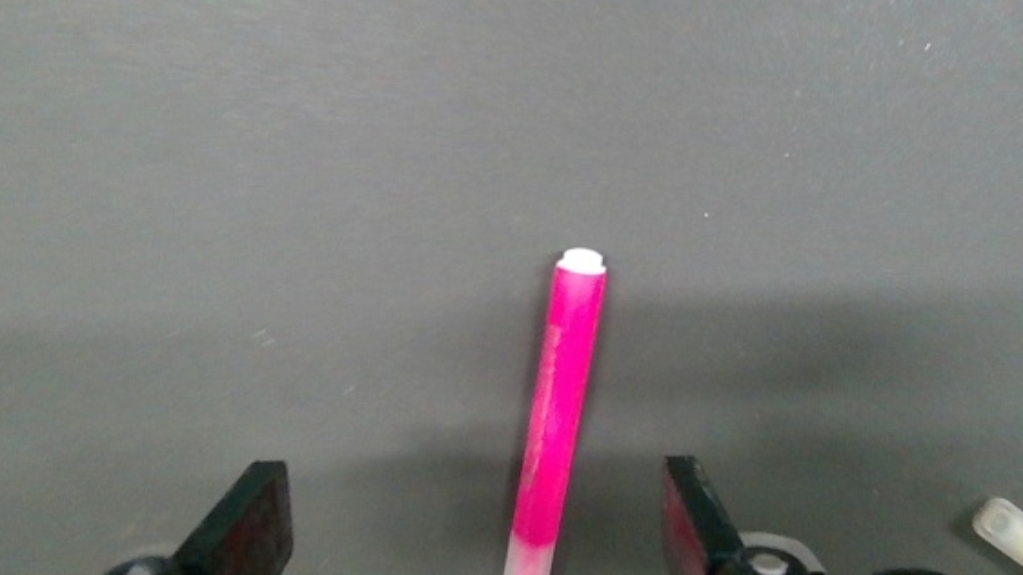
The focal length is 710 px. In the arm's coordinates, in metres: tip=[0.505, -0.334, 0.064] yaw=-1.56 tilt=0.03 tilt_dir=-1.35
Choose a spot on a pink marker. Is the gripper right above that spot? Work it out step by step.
Pink marker: pixel (579, 277)
Spot straight below the gripper: (486, 412)
Error right in the picture ≈ 0.031 m
Error up in the picture ≈ 0.047 m
Picture right, in the arm's axes = (cos(yaw), sin(yaw)) = (cos(-1.56), sin(-1.56)) = (0.011, -1.000)
Picture up, in the arm's axes = (-sin(yaw), cos(yaw)) = (1.000, 0.011)
Move = error right * picture right + error up * picture up = 0.031 * (0.011, -1.000) + 0.047 * (1.000, 0.011) = (0.047, -0.030) m
Target = tip + move = (0.505, -0.334) + (0.047, -0.030) = (0.552, -0.364) m
Distance to move = sqrt(0.047^2 + (-0.030)^2) = 0.056 m
Lined up (within 0.02 m)? 0.056 >= 0.02, so no
